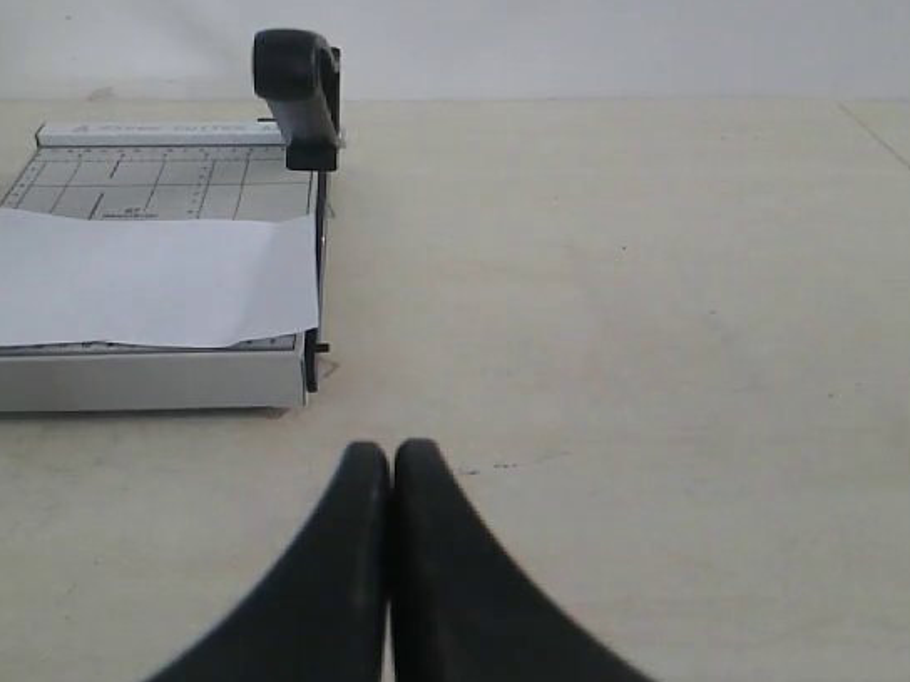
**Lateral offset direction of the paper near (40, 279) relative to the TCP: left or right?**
Left.

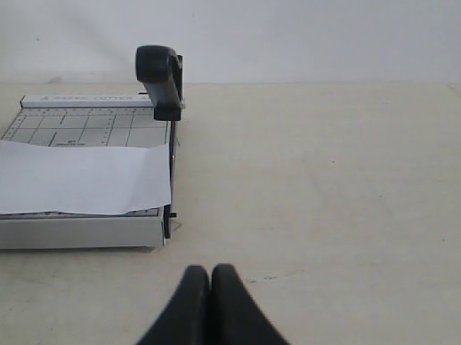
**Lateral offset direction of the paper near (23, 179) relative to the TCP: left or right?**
Left.

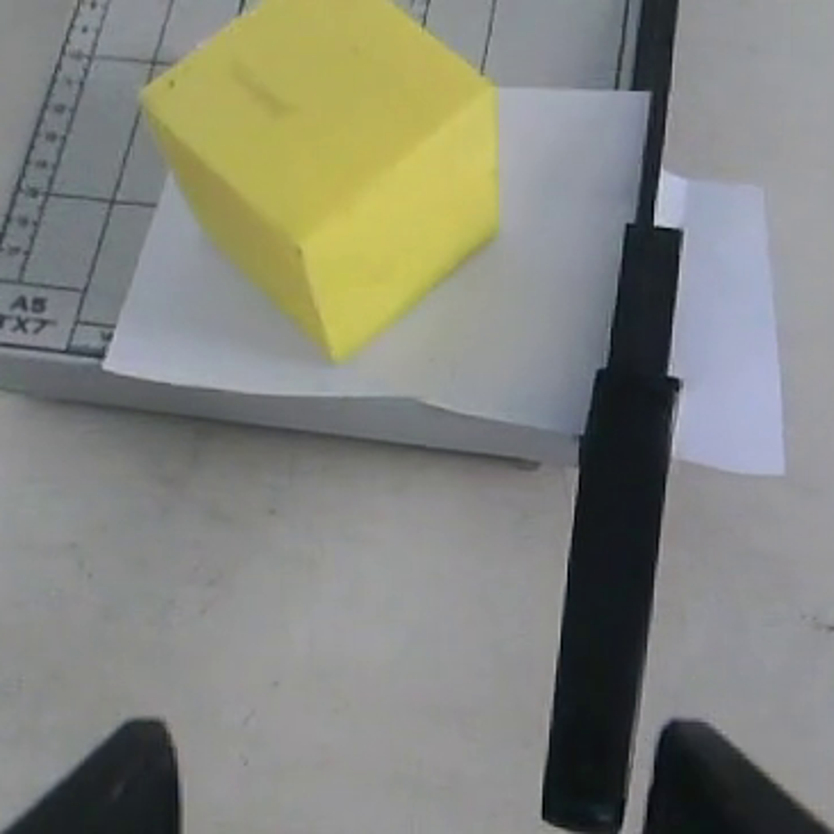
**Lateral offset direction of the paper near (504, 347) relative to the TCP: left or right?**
Right.

